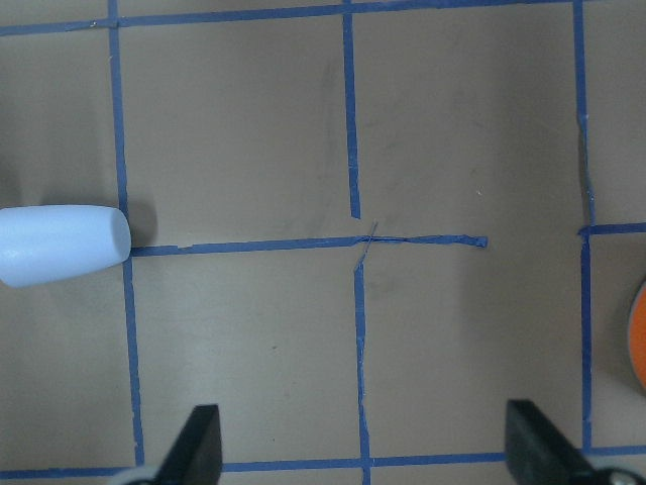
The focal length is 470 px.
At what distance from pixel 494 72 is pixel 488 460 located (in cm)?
40.6

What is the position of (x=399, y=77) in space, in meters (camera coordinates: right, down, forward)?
(0.077, -0.172, 0.484)

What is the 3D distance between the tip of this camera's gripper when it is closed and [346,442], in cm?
37.0

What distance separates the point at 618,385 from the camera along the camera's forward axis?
0.49 metres

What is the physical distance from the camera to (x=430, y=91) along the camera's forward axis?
1.587 ft

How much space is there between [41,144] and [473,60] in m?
0.46

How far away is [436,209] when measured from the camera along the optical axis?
19.20 inches

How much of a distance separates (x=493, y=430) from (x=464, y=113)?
0.33 meters

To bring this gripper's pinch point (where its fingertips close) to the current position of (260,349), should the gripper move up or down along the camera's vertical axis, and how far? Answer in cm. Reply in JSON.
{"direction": "down", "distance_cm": 5.3}

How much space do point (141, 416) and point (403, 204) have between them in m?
0.36

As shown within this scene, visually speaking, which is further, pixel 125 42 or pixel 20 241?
pixel 125 42

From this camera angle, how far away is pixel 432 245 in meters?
0.49

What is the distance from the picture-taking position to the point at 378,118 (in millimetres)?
486

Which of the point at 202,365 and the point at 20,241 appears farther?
the point at 202,365

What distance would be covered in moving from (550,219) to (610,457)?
0.26 metres

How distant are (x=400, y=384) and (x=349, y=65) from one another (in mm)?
337

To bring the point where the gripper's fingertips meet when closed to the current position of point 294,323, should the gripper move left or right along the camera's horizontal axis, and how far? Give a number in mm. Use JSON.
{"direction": "left", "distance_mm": 44}

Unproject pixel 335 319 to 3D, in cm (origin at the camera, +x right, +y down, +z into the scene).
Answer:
(1.2, 7.9, 49.4)

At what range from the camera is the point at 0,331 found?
1.648 feet

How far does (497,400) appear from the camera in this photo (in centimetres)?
49.3

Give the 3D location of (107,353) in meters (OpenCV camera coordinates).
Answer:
(-0.232, 0.116, 0.500)

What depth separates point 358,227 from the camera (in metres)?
0.49

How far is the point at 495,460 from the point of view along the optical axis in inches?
19.47

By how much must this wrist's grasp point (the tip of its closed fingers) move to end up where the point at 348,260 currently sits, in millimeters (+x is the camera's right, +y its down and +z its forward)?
(13, -41, 331)
